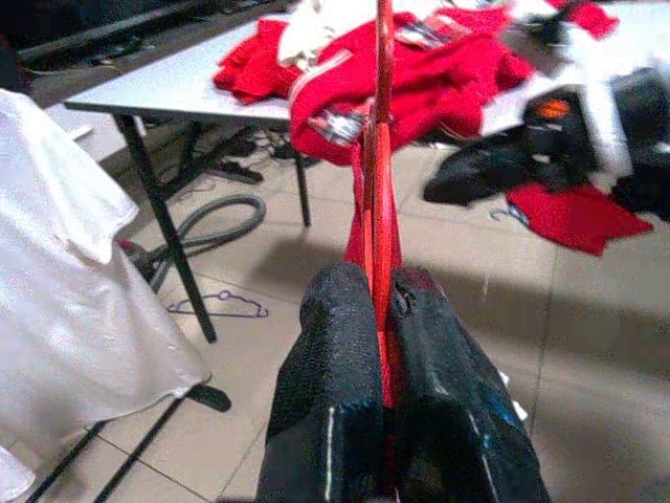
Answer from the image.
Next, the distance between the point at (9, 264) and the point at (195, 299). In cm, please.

41.4 centimeters

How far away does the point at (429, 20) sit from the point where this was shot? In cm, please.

58.9 centimeters

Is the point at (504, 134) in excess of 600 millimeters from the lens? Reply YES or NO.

NO

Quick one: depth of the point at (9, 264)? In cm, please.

67.6 centimeters

